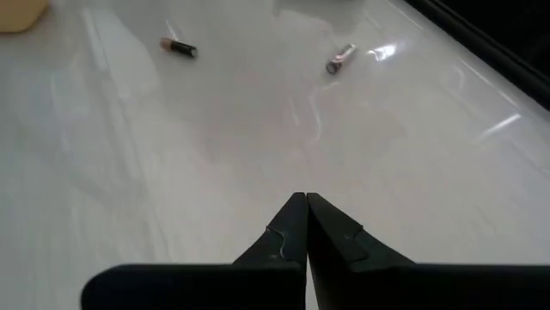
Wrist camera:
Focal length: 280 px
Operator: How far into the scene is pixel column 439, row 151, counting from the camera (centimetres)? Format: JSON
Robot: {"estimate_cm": 28.4}
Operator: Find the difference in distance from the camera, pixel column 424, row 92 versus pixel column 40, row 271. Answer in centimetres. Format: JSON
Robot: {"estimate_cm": 9.3}
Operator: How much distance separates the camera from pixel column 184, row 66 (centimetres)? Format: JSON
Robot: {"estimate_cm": 35.2}
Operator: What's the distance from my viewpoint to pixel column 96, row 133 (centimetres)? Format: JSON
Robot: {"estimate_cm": 30.3}
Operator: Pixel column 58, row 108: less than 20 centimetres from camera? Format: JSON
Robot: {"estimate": false}
